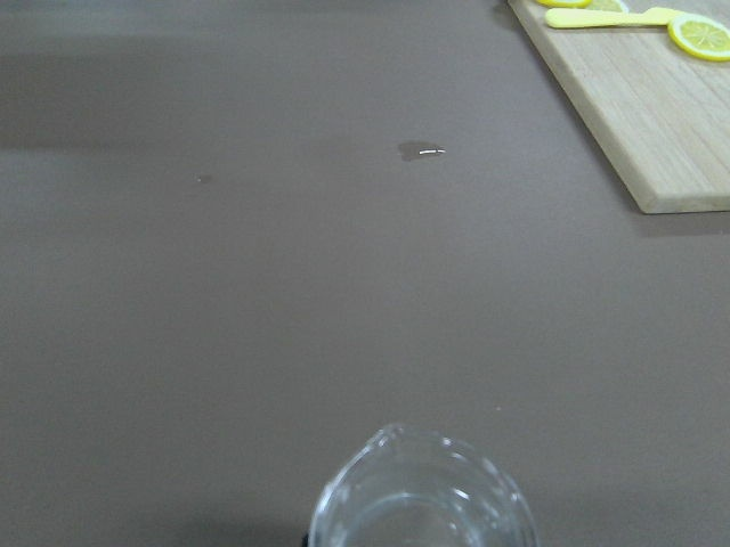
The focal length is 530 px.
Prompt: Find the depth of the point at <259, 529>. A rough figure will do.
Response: 207 millimetres

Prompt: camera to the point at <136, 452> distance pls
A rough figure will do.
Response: 222 millimetres

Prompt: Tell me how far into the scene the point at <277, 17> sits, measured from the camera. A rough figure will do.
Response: 478 millimetres

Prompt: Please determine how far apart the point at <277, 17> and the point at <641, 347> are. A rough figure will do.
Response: 406 millimetres

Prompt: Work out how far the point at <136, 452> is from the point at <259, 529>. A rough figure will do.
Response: 62 millimetres

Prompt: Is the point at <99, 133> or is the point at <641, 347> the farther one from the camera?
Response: The point at <99, 133>

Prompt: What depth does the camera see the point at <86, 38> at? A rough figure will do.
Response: 434 millimetres

